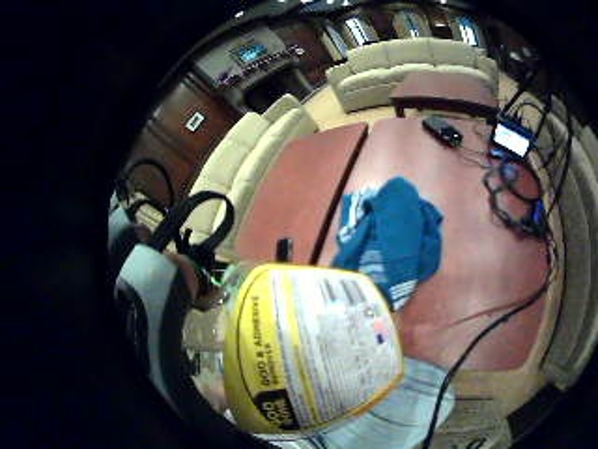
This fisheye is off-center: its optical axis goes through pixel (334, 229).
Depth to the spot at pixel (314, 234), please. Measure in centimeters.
43.8 cm.
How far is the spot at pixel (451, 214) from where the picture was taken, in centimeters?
25.9 cm.
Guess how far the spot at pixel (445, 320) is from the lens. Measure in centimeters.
20.0 cm.
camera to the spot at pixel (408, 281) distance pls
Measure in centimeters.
24.0 cm.
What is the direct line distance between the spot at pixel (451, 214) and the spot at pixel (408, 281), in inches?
7.2 in.
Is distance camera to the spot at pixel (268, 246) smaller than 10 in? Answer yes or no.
No.
